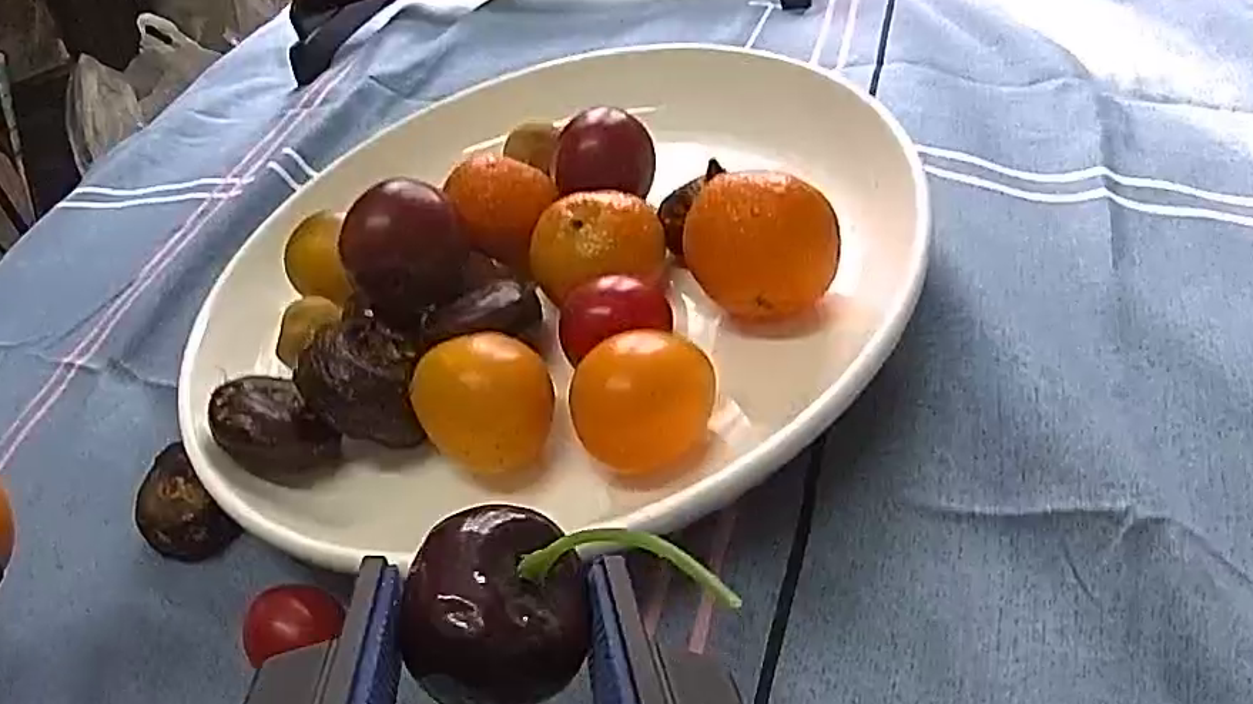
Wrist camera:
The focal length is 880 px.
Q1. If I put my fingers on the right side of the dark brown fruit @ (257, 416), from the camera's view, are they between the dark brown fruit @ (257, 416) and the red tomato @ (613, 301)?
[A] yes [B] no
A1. [A] yes

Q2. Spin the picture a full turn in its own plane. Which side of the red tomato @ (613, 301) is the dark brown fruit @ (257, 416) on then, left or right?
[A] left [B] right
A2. [A] left

